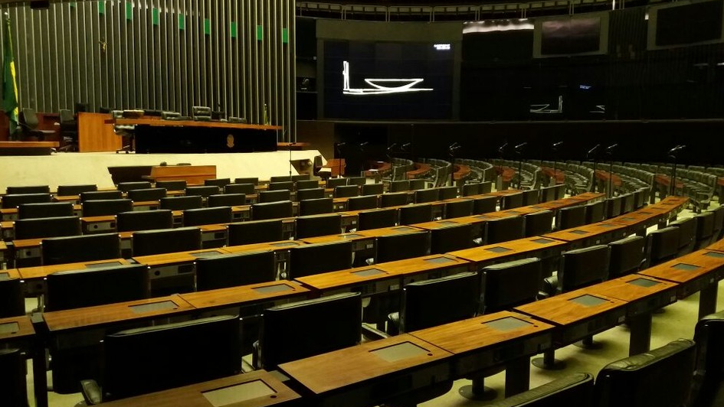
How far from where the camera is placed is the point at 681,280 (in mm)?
3419

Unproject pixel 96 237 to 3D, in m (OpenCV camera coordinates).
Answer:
(-1.94, 0.25, 4.32)

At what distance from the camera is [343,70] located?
67.2ft

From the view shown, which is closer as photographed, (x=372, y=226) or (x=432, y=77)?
(x=372, y=226)

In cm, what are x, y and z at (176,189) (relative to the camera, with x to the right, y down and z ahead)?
(-277, -21, 886)

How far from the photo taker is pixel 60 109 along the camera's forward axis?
1488cm

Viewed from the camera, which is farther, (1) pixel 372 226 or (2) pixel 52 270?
(1) pixel 372 226

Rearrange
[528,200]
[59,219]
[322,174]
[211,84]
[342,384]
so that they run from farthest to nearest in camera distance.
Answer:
[211,84] > [322,174] > [528,200] > [59,219] > [342,384]

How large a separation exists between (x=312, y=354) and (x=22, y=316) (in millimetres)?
1401

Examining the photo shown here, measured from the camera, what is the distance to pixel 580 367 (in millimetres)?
3836

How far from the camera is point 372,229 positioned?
5.81 metres

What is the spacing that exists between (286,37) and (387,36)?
3.47 m

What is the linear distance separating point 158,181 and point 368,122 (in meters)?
11.2

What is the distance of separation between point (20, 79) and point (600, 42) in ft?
52.5

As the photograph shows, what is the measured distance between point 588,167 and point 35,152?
1278cm

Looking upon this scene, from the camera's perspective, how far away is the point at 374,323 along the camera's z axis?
4.23m

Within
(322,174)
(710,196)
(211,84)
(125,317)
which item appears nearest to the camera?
(125,317)

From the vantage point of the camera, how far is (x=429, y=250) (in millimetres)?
4933

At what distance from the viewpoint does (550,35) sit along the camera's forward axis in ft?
61.4

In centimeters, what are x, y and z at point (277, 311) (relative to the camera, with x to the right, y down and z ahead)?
(-37, 47, 257)

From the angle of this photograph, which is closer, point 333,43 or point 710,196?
point 710,196

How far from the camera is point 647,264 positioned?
4.62 m

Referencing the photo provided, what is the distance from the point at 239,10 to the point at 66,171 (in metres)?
10.4
